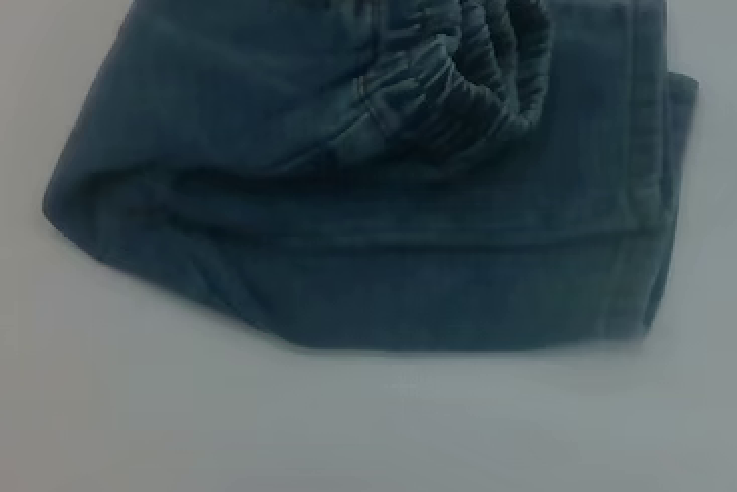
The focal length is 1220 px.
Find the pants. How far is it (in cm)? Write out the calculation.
Location: (376, 229)
Edge pixels: (121, 30), (672, 247)
Size in the image = √((672 - 121)² + (247 - 30)²) = 592 px
Actual size ≈ 29.6 cm
Distance = focal length · actual size / size in the image = 1220 · 29.6 / 592 = 61.0 cm
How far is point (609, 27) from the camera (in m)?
0.690
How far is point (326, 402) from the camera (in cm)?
54.2
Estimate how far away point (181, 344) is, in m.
0.561
